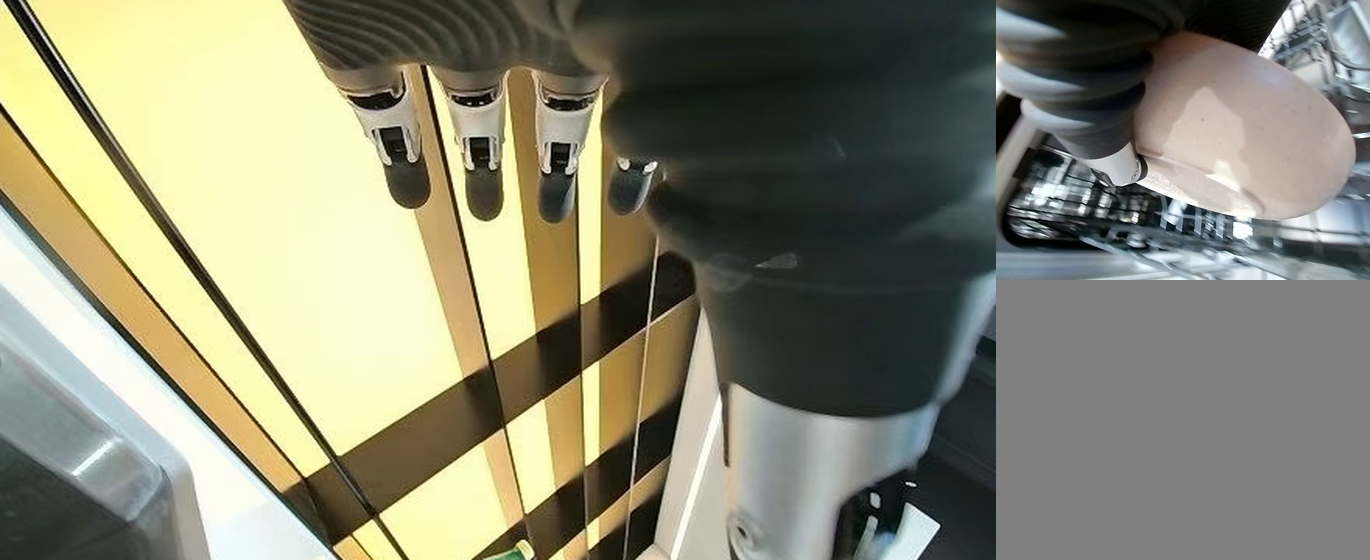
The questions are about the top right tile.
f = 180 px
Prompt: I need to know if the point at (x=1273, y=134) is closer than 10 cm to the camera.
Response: Yes.

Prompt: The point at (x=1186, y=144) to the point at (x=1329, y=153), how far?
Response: 6.8 cm.

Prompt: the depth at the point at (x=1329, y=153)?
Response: 8.7 cm.

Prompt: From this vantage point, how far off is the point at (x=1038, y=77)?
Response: 4.9 cm.

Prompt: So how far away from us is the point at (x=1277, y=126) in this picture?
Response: 8.0 cm.

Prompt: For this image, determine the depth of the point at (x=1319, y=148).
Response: 8.5 cm.

